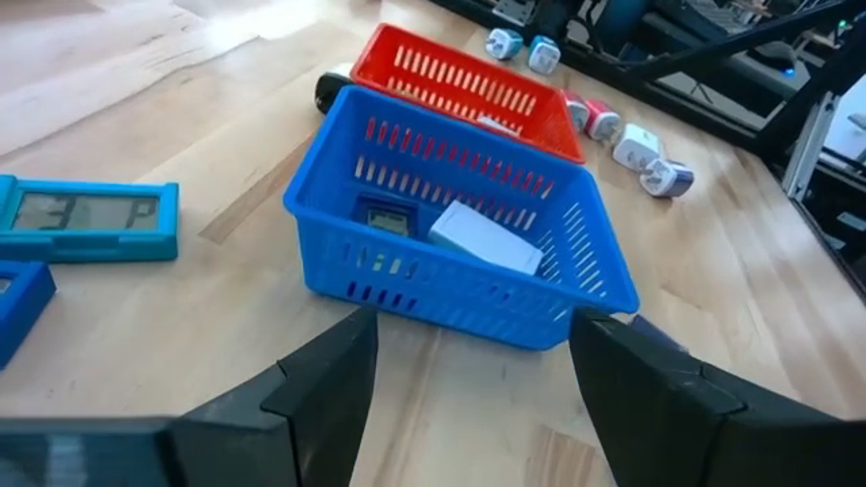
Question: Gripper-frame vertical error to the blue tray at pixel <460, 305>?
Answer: 34 mm down.

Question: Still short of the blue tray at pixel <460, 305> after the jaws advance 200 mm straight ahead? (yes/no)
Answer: No.

